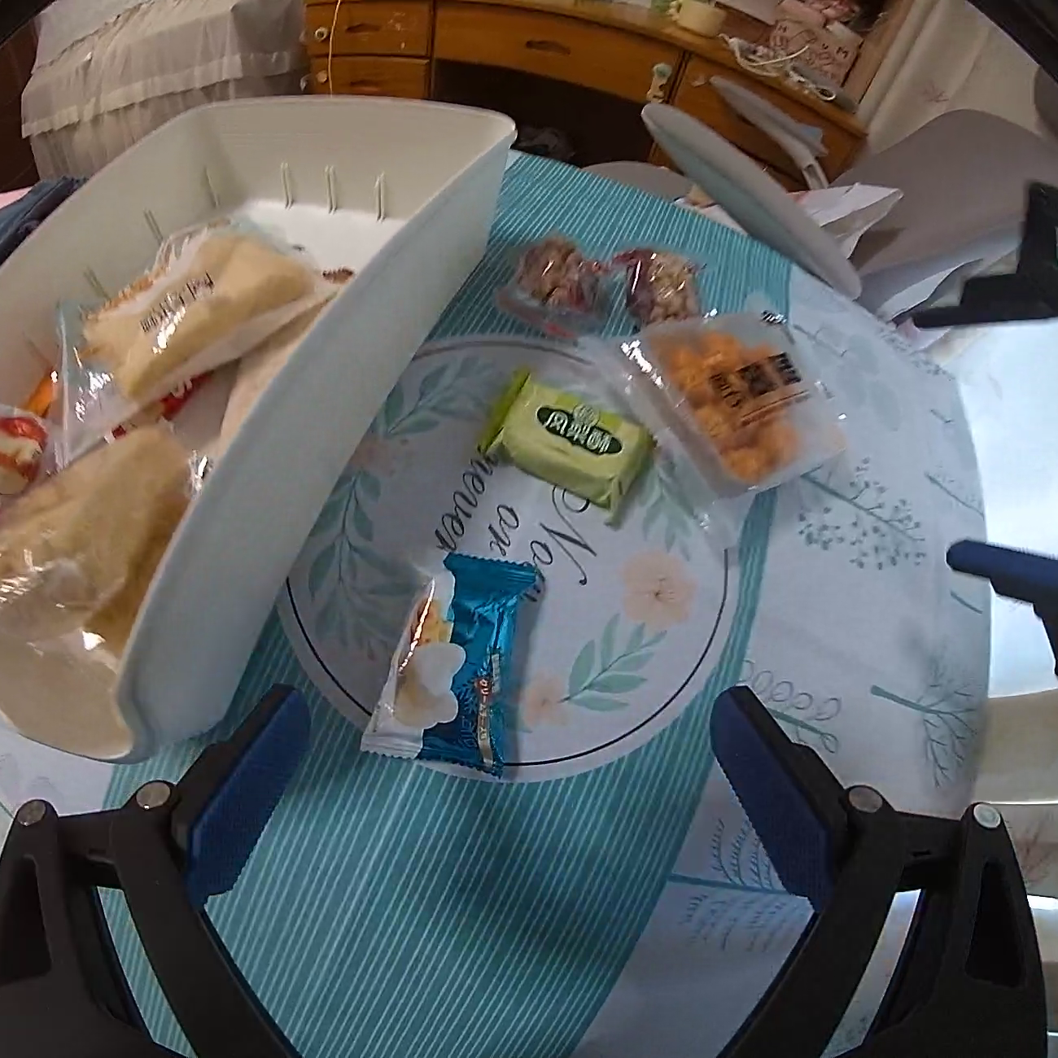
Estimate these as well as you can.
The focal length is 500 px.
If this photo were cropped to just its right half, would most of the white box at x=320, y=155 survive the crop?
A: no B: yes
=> A
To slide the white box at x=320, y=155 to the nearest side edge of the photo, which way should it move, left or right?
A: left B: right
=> A
